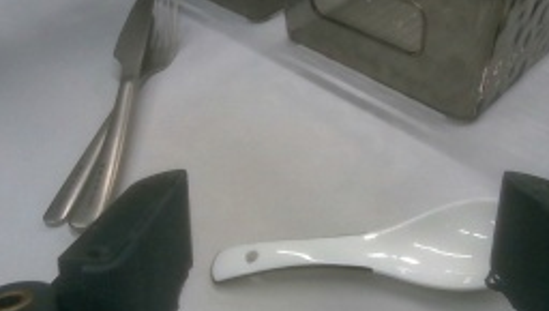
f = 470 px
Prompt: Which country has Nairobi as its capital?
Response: Kenya

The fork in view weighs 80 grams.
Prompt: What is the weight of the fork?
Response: The fork weighs 80 grams.

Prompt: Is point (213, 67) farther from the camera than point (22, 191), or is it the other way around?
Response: point (213, 67)

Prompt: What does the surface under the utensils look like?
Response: Plain and whitish-grey

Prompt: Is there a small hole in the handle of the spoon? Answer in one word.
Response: Yes

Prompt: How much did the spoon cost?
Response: The photo can't show what the spoon cost.

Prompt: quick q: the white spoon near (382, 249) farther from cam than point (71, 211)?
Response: No

